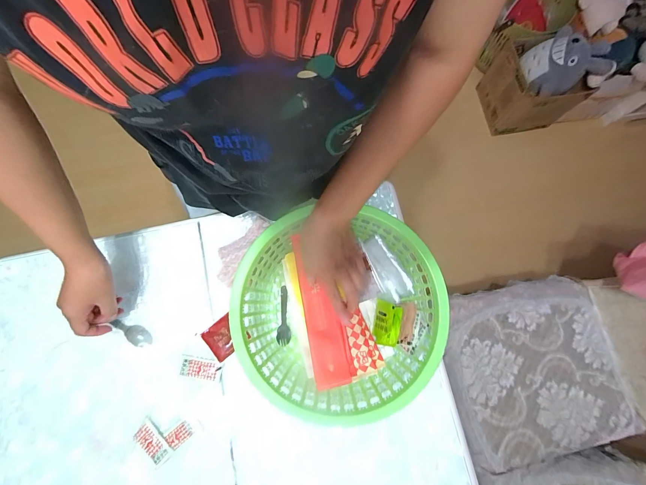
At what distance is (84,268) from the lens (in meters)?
0.42

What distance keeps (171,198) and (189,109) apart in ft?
4.21

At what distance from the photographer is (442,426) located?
0.51m

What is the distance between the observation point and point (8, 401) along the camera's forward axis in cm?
49.1

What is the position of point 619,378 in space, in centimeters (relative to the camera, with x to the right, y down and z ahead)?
(81.7, 37.5, 80.4)

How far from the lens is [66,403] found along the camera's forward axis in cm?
49.0

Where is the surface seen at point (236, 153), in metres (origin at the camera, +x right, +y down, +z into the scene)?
(-0.089, -0.091, 0.298)

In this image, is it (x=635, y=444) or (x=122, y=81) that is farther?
(x=635, y=444)

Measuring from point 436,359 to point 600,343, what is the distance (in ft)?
2.46

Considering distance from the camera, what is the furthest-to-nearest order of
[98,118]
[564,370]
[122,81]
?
[98,118] → [564,370] → [122,81]

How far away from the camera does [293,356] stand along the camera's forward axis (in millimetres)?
518

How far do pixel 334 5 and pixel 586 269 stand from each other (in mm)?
1845

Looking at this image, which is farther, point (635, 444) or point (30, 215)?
point (635, 444)

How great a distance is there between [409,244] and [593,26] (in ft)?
4.80

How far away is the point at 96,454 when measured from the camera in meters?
0.48

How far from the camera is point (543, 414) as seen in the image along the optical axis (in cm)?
79.1

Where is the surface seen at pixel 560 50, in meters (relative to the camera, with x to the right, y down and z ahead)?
(0.909, -0.735, 1.119)

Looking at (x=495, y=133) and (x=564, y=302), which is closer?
(x=564, y=302)

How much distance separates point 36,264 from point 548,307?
1.24 metres

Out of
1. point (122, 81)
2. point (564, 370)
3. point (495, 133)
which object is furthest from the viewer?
point (495, 133)

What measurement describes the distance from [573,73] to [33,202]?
164.0cm

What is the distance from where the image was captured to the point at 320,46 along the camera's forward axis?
18.8cm

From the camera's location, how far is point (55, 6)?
153 mm
